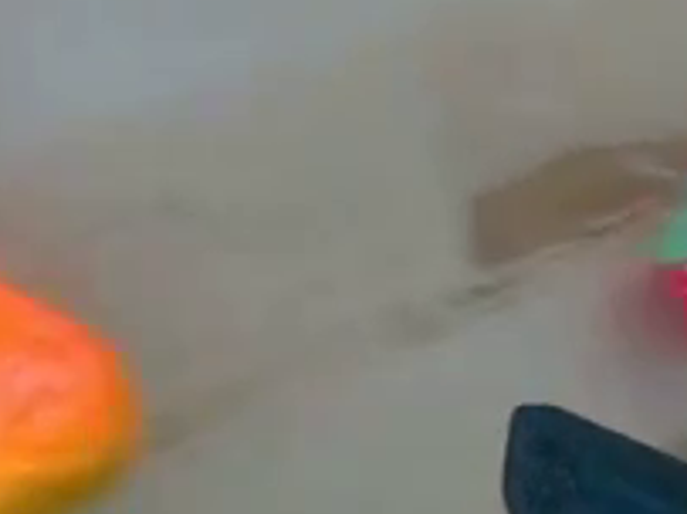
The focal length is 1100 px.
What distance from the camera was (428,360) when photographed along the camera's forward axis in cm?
18.6

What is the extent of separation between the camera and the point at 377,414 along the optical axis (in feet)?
0.597

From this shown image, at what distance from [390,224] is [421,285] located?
0.039ft

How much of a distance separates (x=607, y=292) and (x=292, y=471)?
6.5 cm

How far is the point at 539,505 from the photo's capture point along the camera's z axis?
0.335 feet

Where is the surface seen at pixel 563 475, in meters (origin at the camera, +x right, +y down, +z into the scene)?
(0.018, 0.018, 0.098)

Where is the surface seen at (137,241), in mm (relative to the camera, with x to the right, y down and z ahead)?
(-30, -2, 156)

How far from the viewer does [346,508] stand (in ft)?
0.596

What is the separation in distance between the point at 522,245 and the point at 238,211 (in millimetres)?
52

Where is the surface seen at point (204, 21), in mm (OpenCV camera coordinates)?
(-20, -34, 157)

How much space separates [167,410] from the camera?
16.3 centimetres

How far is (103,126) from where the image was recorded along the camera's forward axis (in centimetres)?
15.1

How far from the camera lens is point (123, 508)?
16.1 centimetres

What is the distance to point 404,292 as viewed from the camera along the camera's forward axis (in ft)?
0.594

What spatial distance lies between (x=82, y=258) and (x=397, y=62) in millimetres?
58

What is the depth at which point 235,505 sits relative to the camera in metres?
0.171

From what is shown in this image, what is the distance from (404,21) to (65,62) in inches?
2.14
